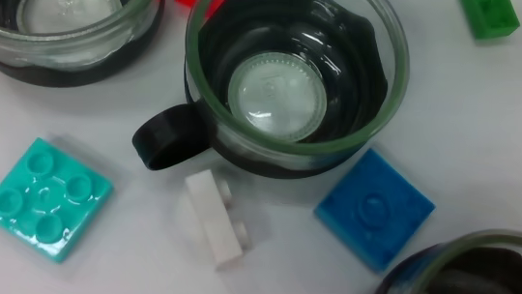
(1) What's the z-distance of the teal block at 49,197 from the camera? Roughly is fine.
Solution: Close to 20 centimetres.
(2) How far should the jaws open to grab the teal block at 49,197? Roughly is fine.
Solution: Approximately 3 centimetres.
